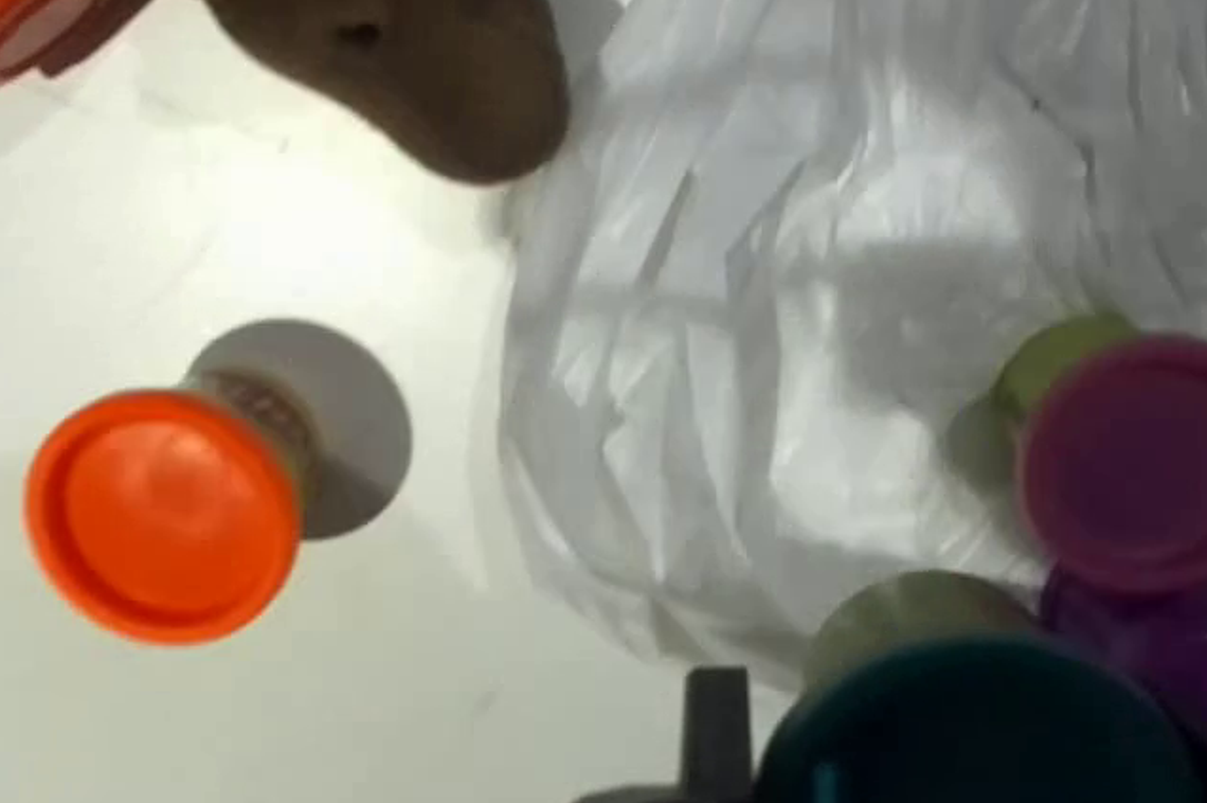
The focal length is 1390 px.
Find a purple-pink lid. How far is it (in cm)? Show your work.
Location: (1152, 472)
Edges: (1119, 348), (1193, 585)
Size in the image = √((1193 − 1119)² + (585 − 348)²) = 248 px
True size ≈ 4.9 cm
Distance from the camera = focal length × true size / size in the image = 1390 × 4.9 / 248 = 27.5 cm
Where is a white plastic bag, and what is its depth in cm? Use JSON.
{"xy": [984, 103], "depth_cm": 28.5}
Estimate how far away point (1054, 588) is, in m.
0.316
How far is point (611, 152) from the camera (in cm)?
26.2
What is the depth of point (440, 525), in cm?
32.3
